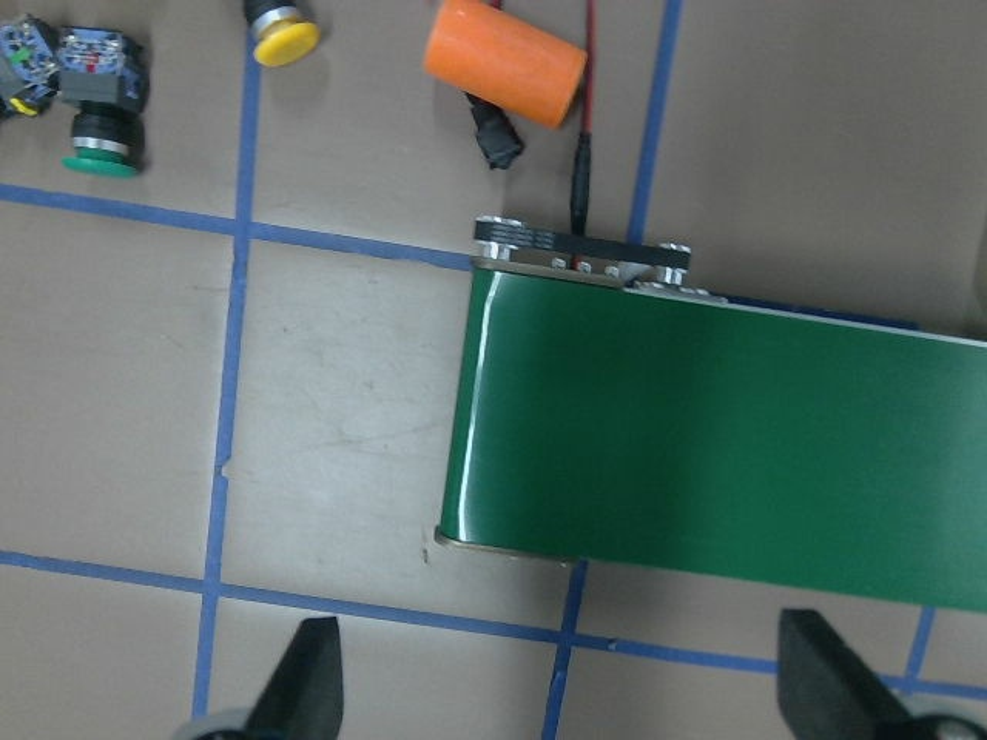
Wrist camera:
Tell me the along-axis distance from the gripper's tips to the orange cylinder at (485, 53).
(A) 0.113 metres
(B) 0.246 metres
B
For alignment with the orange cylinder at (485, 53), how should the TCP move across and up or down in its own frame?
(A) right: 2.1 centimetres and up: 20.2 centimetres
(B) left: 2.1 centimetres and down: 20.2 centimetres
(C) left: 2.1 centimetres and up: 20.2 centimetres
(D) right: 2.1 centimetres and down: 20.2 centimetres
C
